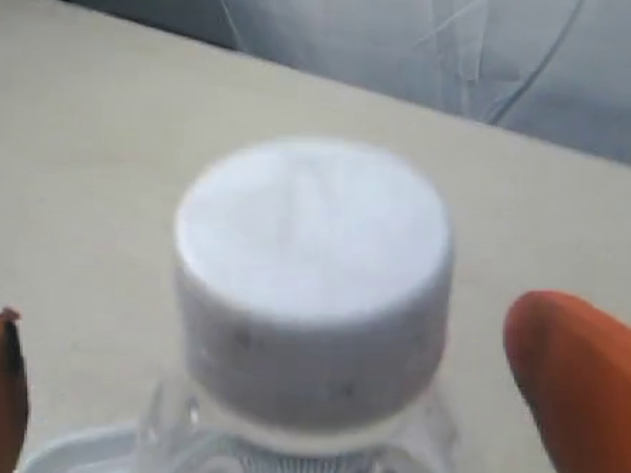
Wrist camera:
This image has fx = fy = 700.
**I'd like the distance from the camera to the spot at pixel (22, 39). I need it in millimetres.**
717 mm

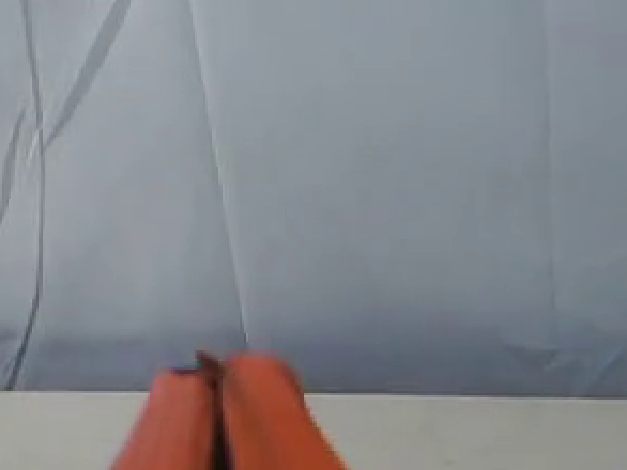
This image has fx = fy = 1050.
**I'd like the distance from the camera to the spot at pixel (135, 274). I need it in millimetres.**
861 mm

